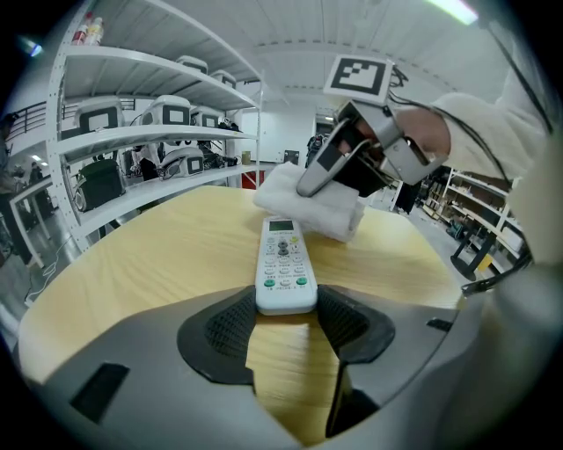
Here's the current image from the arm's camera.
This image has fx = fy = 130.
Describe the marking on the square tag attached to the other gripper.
black-and-white blocky marker pattern
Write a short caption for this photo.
Two grippers work at a table in a room lined with storage shelves.
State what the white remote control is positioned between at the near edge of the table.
The remote control is between the dark tips of the near gripper's jaws.
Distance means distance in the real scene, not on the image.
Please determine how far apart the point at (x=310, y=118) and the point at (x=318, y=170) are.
about 544.6 centimeters
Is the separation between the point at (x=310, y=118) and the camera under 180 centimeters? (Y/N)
N
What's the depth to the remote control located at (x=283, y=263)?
about 11.2 centimeters
